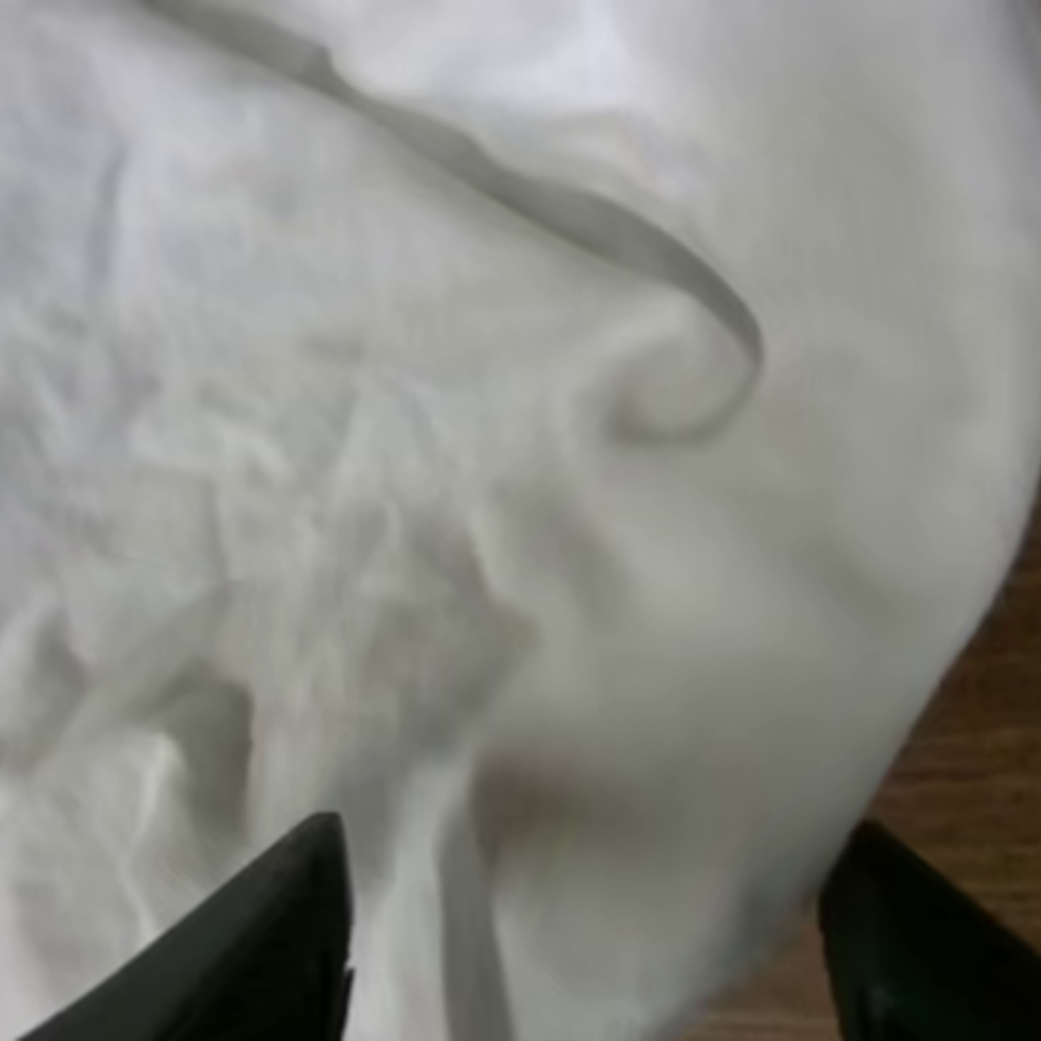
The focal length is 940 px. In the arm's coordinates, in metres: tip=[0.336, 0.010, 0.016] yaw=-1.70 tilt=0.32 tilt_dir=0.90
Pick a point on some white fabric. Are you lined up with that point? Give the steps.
White fabric: at (374, 388)
Going straight down, the gripper lands at: (663, 740)
Error right in the image ≈ -0.038 m
Error up in the image ≈ 0.043 m
Image right, in the arm's axes = (cos(yaw), sin(yaw)) = (cos(-1.70), sin(-1.70)) = (-0.129, -0.992)
Image up, in the arm's axes = (-sin(yaw), cos(yaw)) = (0.992, -0.129)
Move = error right * image right + error up * image up = -0.038 * (-0.129, -0.992) + 0.043 * (0.992, -0.129) = (0.048, 0.032) m
Goal = tip + move = (0.336, 0.010) + (0.048, 0.032) = (0.384, 0.042) m
Distance to move = sqrt(0.048^2 + 0.032^2) = 0.058 m
Lined up (within 0.02 m)? 0.058 >= 0.02, so no
